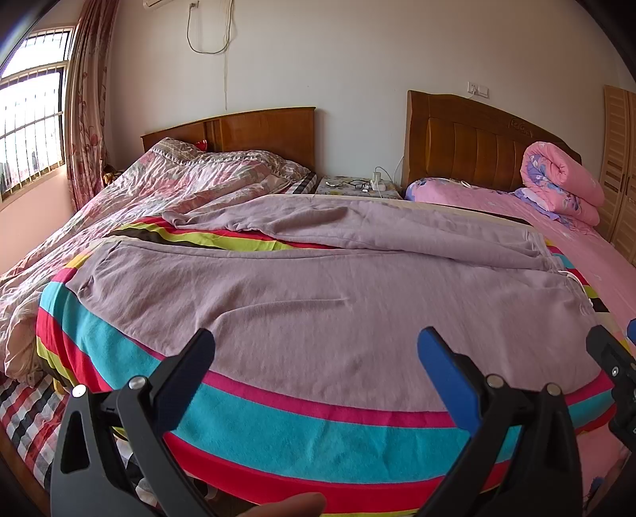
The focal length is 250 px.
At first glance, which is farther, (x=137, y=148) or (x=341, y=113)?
(x=137, y=148)

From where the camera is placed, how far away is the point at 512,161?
120.5cm

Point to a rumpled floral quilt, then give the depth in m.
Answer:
[159, 195], 1.213 m

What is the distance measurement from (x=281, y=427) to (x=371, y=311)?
0.16 m

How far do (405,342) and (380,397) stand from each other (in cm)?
7.2

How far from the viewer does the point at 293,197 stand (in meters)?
0.59

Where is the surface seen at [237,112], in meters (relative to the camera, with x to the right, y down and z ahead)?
(-0.568, -1.081, 1.465)

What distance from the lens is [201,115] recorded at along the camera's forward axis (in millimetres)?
1483

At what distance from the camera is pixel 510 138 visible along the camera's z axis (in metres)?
1.16

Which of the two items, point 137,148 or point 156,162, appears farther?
point 137,148

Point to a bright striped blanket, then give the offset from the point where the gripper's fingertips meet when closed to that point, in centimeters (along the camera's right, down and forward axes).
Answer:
(302,434), offset (-1.0, 9.9, 2.7)

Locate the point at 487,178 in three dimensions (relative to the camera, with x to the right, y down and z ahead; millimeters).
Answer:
(1165, -571, 1298)

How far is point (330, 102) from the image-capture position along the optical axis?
137.8cm

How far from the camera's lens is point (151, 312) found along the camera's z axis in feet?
0.84

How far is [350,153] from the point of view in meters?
1.55

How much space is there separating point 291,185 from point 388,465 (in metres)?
1.38

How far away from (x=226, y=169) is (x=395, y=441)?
57.42 inches

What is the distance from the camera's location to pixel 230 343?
0.766 feet

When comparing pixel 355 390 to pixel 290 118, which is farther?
pixel 290 118
